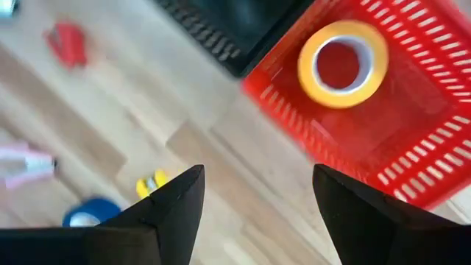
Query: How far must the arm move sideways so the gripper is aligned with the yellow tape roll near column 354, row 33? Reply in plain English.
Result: Roughly 7.0 cm right for the yellow tape roll near column 354, row 33.
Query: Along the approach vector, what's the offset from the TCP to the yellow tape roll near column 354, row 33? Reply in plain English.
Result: 8.4 cm more.
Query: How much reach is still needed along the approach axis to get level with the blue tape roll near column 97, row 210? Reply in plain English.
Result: About 11.6 cm along the axis.
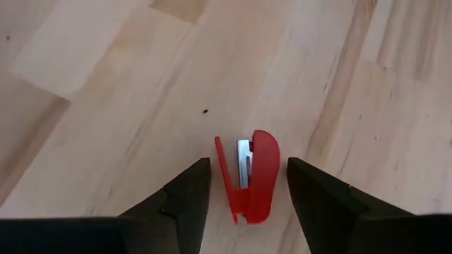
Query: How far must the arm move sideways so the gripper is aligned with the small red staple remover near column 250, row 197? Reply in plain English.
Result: Roughly 0.1 cm left for the small red staple remover near column 250, row 197.
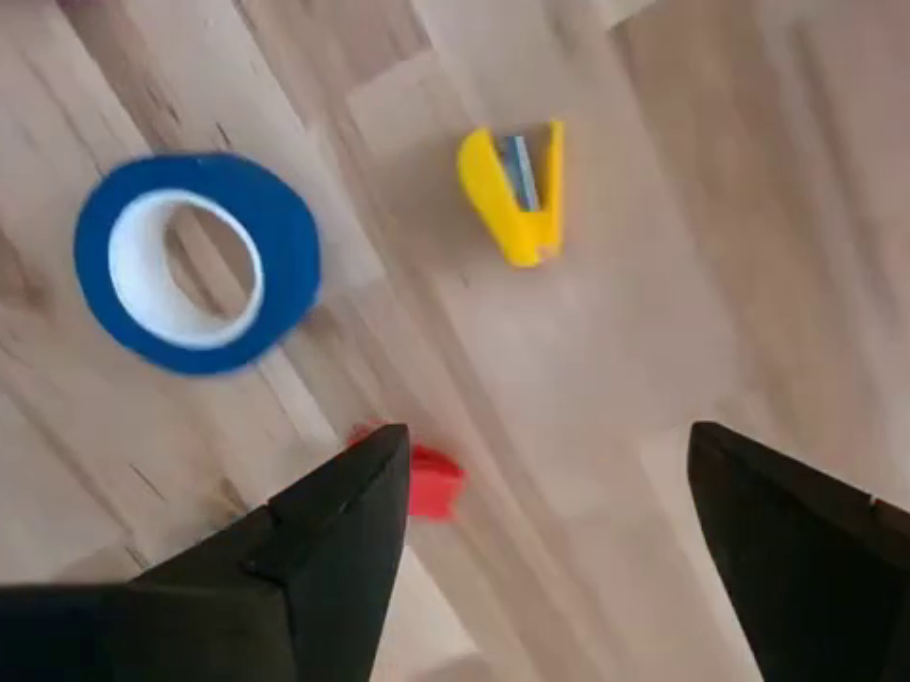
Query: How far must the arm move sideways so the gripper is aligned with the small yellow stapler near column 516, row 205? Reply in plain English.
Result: Roughly 0.5 cm left for the small yellow stapler near column 516, row 205.
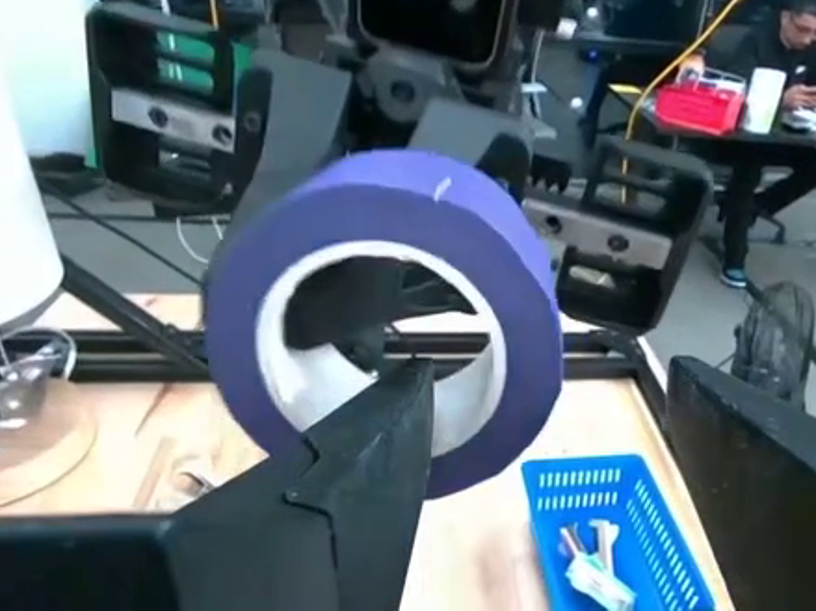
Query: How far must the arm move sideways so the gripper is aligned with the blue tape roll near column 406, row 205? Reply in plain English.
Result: Roughly 2.5 cm left for the blue tape roll near column 406, row 205.
